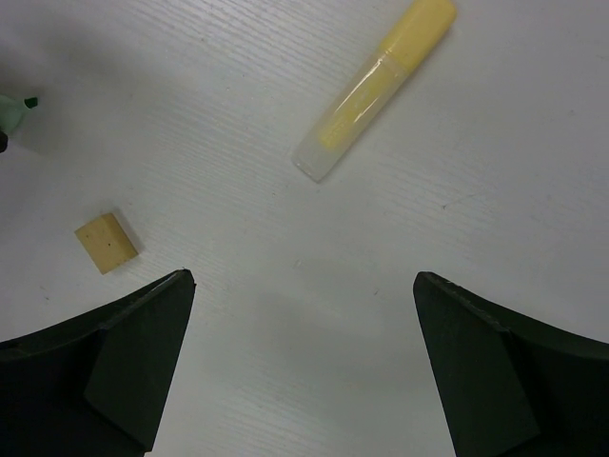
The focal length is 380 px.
The breadth of the small tan eraser near x=108, y=247 is about 0.024 m.
In the depth comparison of the yellow marker near x=423, y=24 and the small tan eraser near x=108, y=247, the closer one is the yellow marker.
